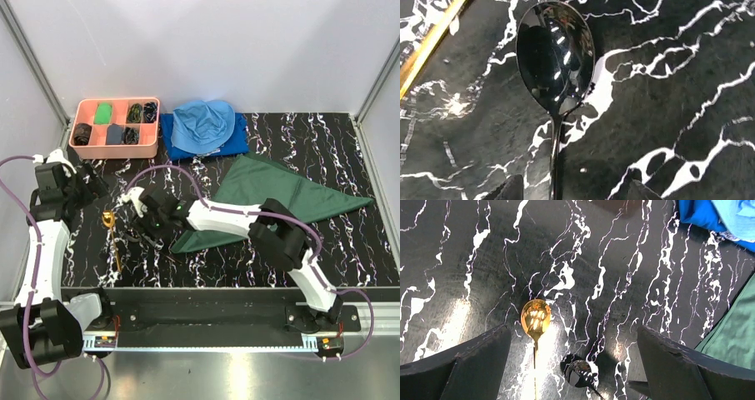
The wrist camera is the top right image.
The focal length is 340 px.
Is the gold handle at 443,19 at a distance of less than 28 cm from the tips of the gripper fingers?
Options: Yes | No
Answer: Yes
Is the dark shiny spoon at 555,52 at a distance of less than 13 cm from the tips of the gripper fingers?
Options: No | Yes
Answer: Yes
